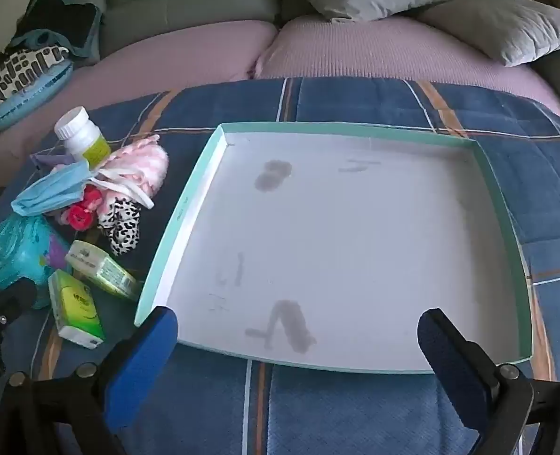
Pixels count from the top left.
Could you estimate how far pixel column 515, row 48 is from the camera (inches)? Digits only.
14.3
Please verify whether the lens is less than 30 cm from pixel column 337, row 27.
No.
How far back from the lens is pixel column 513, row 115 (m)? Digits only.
0.313
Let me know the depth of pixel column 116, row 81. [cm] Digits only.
58.3
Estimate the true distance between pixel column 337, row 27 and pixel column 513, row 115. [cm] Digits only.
47.7
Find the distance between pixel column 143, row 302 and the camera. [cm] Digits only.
19.6
